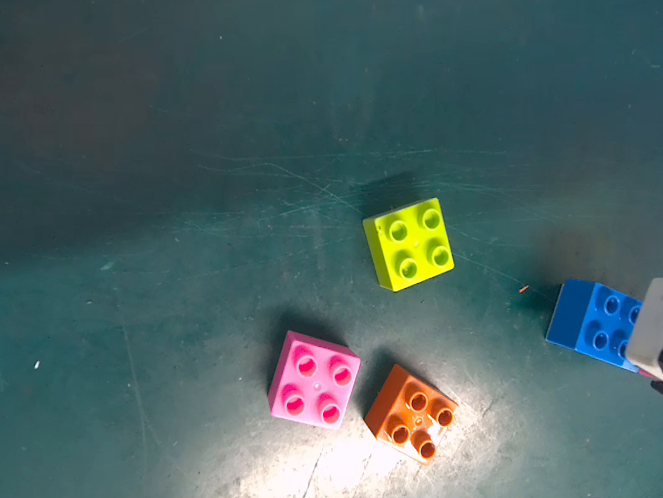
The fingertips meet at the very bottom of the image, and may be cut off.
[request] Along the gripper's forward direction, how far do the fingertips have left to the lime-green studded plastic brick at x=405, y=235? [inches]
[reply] 4.0 inches
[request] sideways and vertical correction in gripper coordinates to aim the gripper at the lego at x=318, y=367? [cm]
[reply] left 2.2 centimetres, down 3.4 centimetres
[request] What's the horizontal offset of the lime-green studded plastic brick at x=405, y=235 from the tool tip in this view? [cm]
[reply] right 1.5 centimetres
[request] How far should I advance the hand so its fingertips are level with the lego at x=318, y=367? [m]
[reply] 0.077 metres
